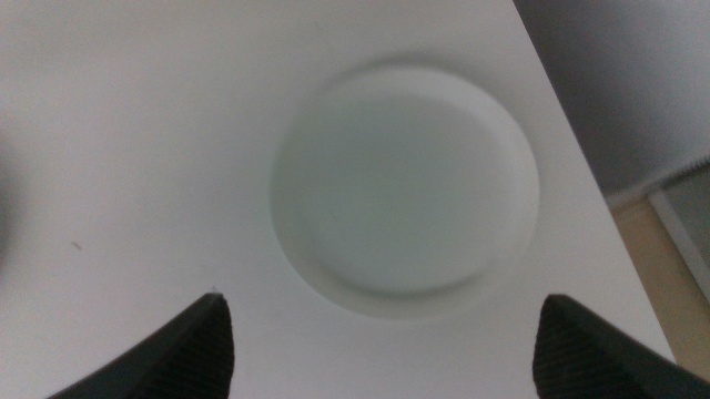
> depth from camera for pixel 93,142
Answer in centimetres.
roughly 38.1 centimetres
> how far between pixel 93,142 and pixel 416,268
Answer in centimetres.
roughly 25.9 centimetres
> How much distance separates the camera from pixel 416,268? Answer in centimetres.
roughly 35.0 centimetres
> What's the distance to pixel 216,59 from the camera position? Answer in centimetres.
roughly 39.5 centimetres
> Range to pixel 70,55? Answer in centimetres.
roughly 40.3 centimetres
> Order pixel 32,34 and pixel 40,305 by distance to the camera: which is closest?
pixel 40,305
